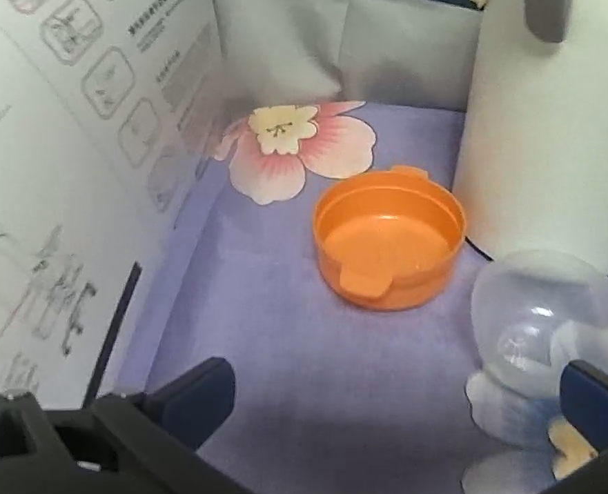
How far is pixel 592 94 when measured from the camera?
219 mm

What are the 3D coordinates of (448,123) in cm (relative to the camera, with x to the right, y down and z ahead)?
(11.7, -10.3, 40.3)

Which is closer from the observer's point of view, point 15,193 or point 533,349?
point 15,193

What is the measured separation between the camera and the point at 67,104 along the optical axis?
0.843 feet

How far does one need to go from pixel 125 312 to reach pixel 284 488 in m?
0.14

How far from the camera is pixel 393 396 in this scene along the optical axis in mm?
260

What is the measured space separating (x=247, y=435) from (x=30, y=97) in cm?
20.7

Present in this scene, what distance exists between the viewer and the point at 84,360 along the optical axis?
26.3 centimetres

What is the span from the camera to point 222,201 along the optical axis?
358 millimetres

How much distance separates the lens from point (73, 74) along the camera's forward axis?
0.850ft

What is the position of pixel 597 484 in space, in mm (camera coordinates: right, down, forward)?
(42, 36, 61)

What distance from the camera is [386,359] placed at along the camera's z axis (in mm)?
276

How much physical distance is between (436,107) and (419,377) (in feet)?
0.83

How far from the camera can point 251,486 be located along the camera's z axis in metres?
0.23

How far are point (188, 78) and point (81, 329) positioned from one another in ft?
0.67

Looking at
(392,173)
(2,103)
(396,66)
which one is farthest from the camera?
(396,66)

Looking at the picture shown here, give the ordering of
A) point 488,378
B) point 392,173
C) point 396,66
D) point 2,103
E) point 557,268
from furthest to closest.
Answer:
point 396,66, point 392,173, point 557,268, point 488,378, point 2,103

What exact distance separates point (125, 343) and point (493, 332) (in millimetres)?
216

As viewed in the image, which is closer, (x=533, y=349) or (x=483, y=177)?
(x=533, y=349)

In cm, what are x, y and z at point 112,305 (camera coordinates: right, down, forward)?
(-11.5, 3.5, 28.9)

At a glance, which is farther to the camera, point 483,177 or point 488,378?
point 483,177

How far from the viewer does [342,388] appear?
0.27m

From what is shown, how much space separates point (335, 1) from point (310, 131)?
0.368ft
